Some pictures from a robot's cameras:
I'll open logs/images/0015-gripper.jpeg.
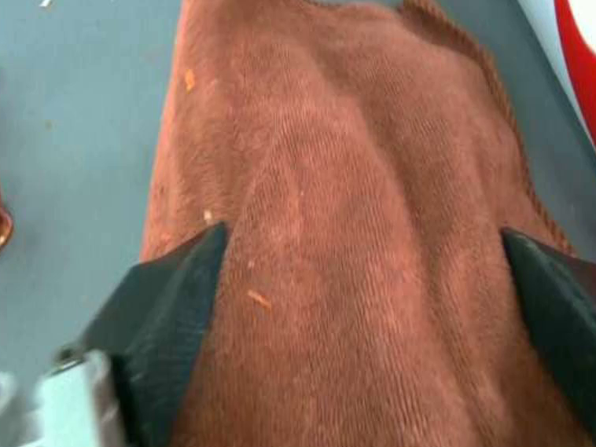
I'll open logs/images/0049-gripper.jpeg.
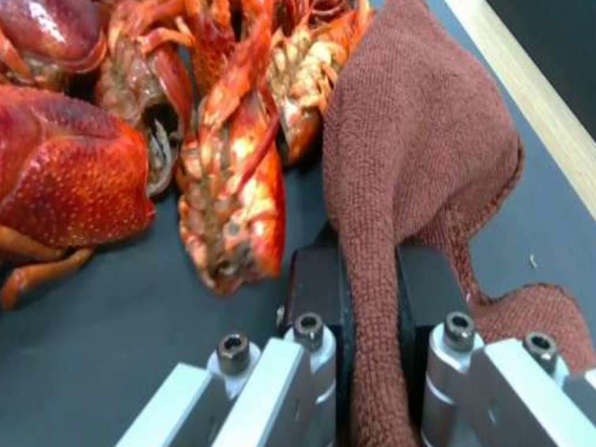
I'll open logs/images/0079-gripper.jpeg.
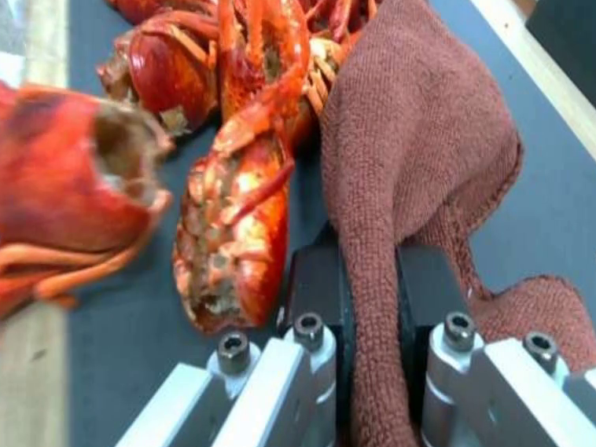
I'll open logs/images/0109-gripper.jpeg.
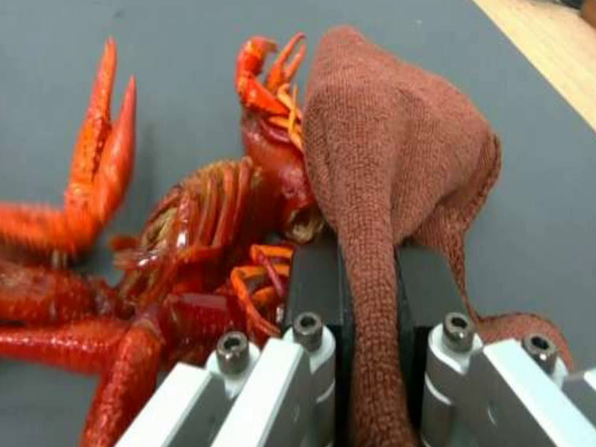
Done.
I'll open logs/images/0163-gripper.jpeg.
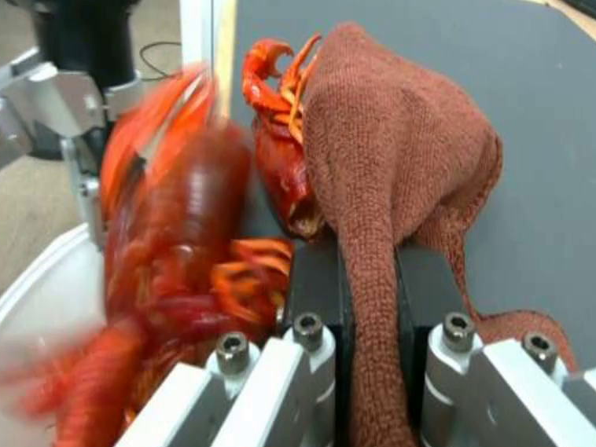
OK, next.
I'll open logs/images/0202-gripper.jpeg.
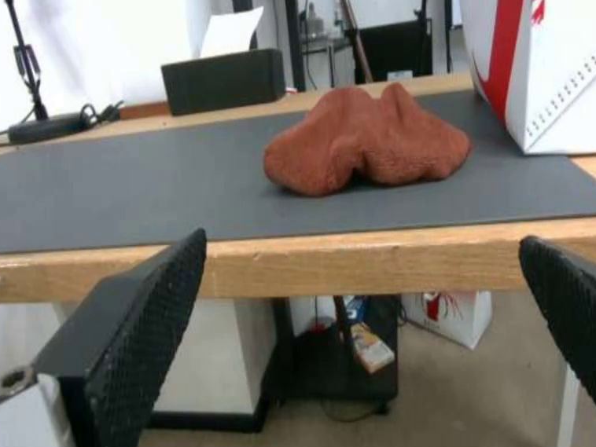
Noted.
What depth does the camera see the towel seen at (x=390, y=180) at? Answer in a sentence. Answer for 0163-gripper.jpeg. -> It's 11.9 centimetres away.
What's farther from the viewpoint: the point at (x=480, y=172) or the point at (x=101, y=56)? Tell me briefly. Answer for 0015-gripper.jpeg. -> the point at (x=101, y=56)
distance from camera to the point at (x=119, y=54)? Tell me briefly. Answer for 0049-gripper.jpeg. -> About 13.0 centimetres.
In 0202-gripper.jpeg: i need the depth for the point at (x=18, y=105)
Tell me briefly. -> 103.4 centimetres or so.
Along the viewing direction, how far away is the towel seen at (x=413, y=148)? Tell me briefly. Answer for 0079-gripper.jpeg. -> Somewhere near 12.5 centimetres.
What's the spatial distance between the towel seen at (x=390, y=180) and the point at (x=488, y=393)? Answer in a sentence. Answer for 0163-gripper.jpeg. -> It comes to 6.0 centimetres.
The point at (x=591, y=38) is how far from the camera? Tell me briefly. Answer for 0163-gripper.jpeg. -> Roughly 41.0 centimetres from the viewpoint.
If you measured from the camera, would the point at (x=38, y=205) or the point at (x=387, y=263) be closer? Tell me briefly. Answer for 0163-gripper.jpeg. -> The point at (x=387, y=263), by the look of it.
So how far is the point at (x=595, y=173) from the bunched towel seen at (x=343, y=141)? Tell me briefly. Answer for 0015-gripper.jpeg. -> Estimated: 10.4 centimetres.
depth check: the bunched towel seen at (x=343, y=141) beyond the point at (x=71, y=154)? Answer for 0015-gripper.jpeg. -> no
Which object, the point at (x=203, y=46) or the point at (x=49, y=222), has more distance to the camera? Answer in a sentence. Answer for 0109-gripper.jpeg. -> The point at (x=203, y=46) is further away.
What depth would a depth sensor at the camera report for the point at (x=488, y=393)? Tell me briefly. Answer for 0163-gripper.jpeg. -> Somewhere near 7.1 centimetres.
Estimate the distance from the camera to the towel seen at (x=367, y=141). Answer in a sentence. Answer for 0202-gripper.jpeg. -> The towel seen at (x=367, y=141) sits about 25.1 centimetres away.
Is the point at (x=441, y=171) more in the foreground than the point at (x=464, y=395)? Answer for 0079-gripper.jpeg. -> no
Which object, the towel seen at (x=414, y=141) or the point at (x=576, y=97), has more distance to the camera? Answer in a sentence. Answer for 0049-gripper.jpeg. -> I'd go with the point at (x=576, y=97).
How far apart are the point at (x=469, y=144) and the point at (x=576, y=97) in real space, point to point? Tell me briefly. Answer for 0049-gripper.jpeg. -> Estimated: 37.7 centimetres.
